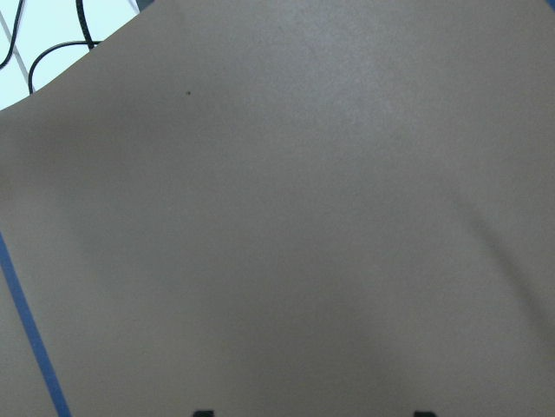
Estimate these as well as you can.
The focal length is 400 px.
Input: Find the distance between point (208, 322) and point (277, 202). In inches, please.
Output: Just about 3.5in.
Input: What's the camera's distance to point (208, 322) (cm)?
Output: Roughly 25.7cm.
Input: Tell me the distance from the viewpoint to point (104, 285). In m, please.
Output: Close to 0.278m.
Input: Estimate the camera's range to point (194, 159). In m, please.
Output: Its depth is about 0.274m.
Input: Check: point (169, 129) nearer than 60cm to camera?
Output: yep
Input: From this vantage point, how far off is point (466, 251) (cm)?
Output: Approximately 22.5cm.
